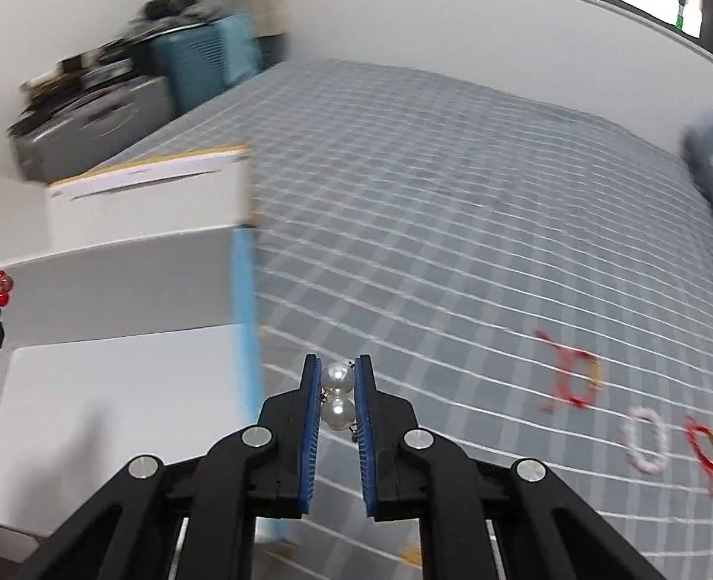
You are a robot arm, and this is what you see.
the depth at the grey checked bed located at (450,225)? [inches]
about 21 in
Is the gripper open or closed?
The gripper is mostly closed, with a small gap between its jaws.
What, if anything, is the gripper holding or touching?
It is holding something with shiny, pearl-like white beads.
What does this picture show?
A black two-jaw gripper is above a bed with a grey checked cover, with an open white box on the left and some small bracelet-like loops lying on the right.
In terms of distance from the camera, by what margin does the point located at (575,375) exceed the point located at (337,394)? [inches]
about 8 in
